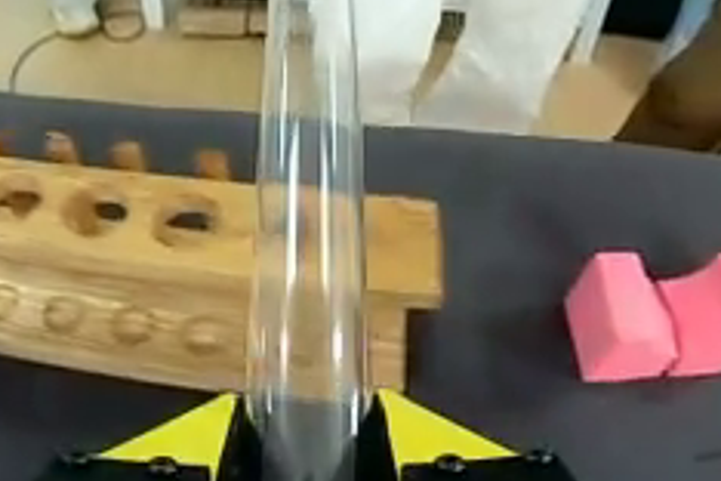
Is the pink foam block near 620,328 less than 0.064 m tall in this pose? yes
